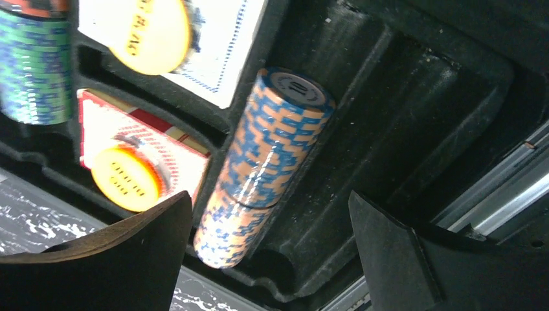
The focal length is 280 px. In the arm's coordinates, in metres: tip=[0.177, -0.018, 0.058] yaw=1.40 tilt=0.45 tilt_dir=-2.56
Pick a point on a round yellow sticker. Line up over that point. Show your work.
Round yellow sticker: at (151, 26)
Where the gripper would land: (271, 194)
Error right in the image ≈ -0.056 m
Error up in the image ≈ 0.080 m
Image right, in the arm's axes = (cos(yaw), sin(yaw)) = (cos(1.40), sin(1.40)) = (0.170, 0.985)
Image up, in the arm's axes = (-sin(yaw), cos(yaw)) = (-0.985, 0.170)
Move = error right × image right + error up × image up = -0.056 × (0.170, 0.985) + 0.080 × (-0.985, 0.170) = (-0.088, -0.042) m
Target = tip + move = (0.177, -0.018) + (-0.088, -0.042) = (0.089, -0.060) m
Distance to move = √((-0.088)² + (-0.042)²) = 0.098 m
Already lined up (within 0.02 m)? 0.098 ≥ 0.02, so no
